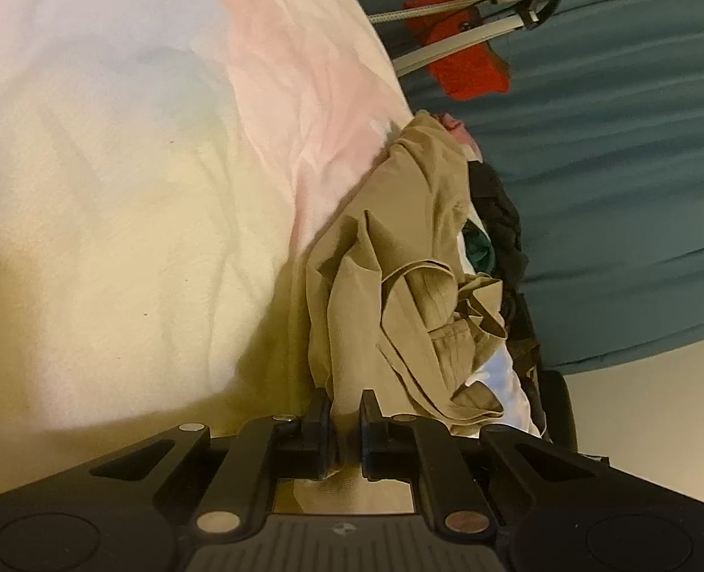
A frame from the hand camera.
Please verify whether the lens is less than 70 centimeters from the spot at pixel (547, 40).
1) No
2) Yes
1

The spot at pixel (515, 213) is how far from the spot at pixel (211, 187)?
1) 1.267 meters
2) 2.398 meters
1

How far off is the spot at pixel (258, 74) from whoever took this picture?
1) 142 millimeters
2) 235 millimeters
2

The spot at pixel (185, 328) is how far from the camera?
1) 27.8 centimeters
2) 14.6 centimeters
2

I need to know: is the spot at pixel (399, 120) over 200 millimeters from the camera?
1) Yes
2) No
1

